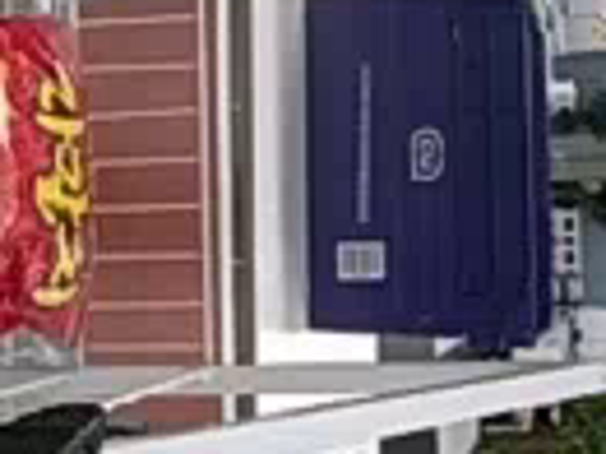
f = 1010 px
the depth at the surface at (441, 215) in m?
about 1.39 metres
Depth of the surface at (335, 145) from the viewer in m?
about 1.46 metres
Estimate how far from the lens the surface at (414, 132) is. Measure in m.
about 1.41 metres
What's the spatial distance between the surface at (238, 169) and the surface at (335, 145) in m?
about 0.17 metres
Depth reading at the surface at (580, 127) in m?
about 9.91 metres
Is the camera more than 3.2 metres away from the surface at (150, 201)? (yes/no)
no
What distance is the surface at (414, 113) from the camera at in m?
about 1.41 metres
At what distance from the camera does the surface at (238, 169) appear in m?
about 1.35 metres
